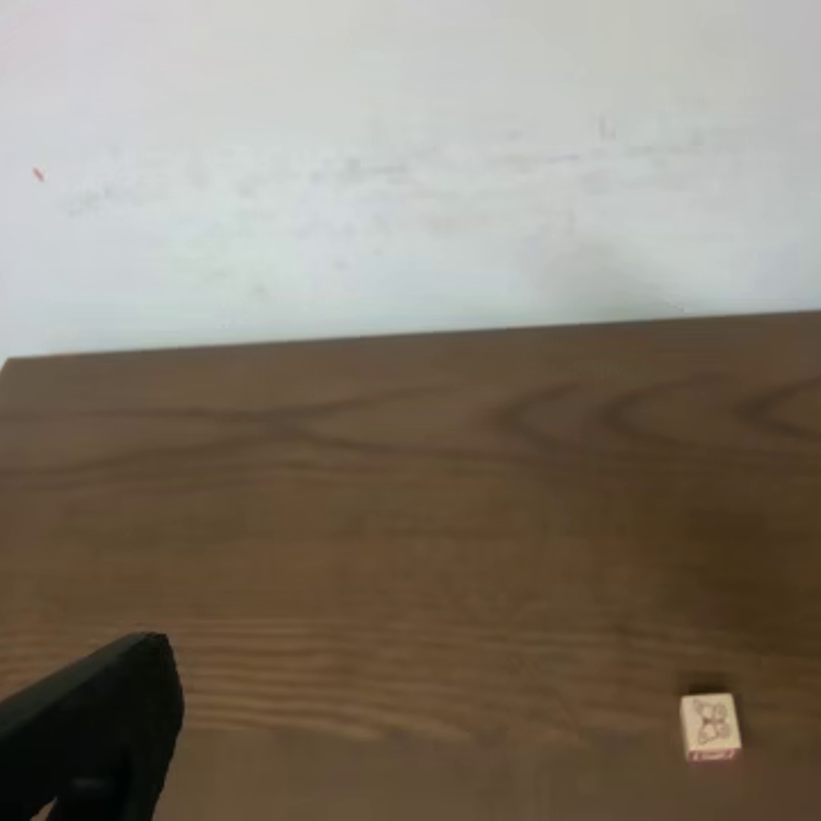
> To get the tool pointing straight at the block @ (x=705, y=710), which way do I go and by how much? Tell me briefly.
Jog 4.5 inches to the right and 10.9 inches down.
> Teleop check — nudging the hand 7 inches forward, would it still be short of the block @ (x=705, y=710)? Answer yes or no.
Yes.
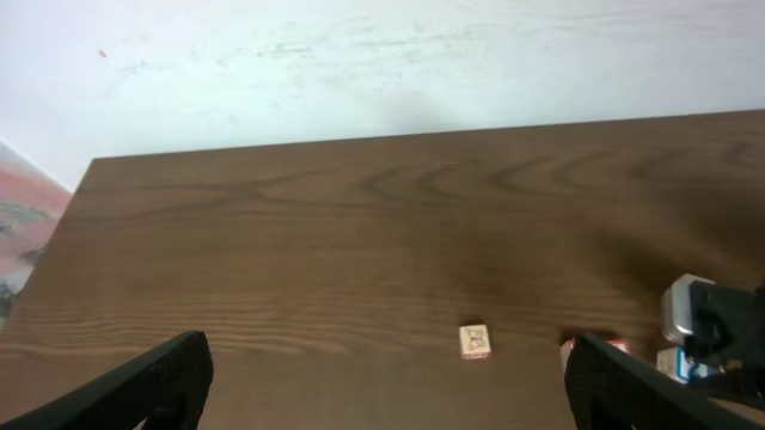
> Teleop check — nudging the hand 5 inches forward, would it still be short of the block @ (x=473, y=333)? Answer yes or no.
Yes.
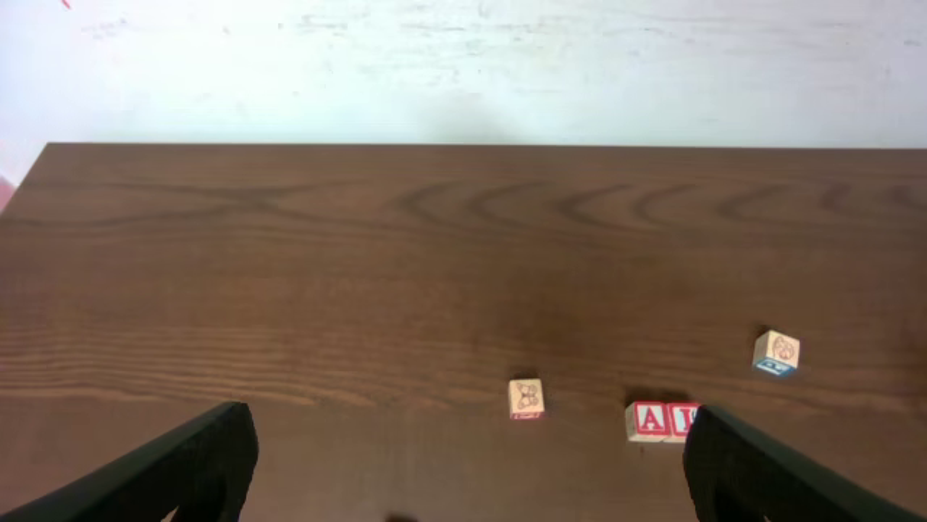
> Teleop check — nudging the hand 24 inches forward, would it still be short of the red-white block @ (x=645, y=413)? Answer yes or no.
No.
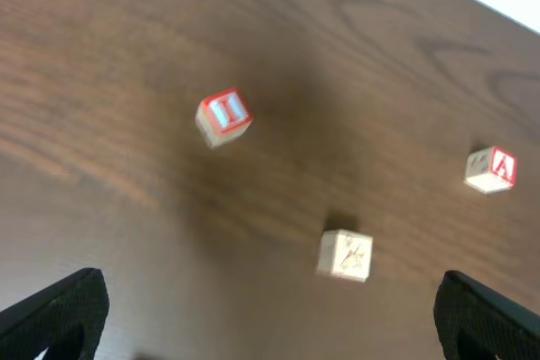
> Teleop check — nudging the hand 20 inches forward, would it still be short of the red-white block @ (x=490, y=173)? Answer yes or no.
No.
